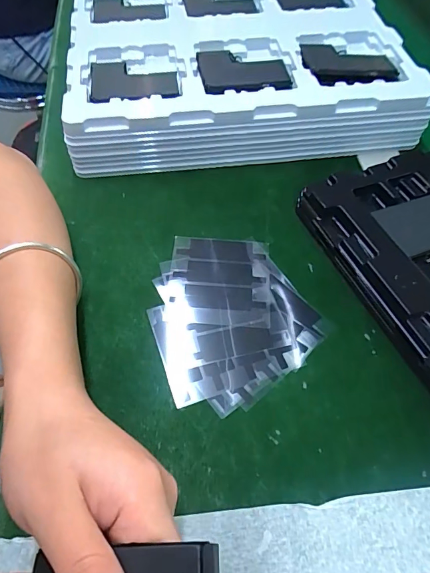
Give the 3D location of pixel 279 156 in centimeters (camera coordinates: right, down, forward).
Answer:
(5.9, -12.1, 37.9)

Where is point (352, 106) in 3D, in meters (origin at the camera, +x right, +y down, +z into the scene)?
(0.116, -0.153, 0.348)

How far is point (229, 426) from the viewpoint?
24.2 cm

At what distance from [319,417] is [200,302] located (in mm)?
111

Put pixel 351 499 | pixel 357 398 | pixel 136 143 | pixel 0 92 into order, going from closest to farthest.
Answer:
pixel 351 499 < pixel 357 398 < pixel 136 143 < pixel 0 92

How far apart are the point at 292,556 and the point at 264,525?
0.064 ft

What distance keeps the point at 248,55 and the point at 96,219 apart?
233 mm

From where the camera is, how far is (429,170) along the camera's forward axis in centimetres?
34.3

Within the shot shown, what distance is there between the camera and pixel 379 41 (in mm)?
406

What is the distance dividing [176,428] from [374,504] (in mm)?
118

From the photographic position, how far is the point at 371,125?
0.364 meters

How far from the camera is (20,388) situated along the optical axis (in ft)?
0.595

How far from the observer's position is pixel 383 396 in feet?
0.851

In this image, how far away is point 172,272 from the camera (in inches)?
11.98

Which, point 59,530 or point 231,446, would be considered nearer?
point 59,530

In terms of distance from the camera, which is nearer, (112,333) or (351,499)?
(351,499)

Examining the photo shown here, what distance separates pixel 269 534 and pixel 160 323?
0.144 metres

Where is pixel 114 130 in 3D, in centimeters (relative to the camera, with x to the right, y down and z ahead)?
(-8.4, -13.0, 33.0)

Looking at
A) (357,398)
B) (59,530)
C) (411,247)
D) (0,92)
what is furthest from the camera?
(0,92)

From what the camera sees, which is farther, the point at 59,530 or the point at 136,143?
the point at 136,143

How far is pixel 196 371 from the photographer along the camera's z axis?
26.1 cm

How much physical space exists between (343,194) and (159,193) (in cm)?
15.9

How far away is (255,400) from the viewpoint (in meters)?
0.252
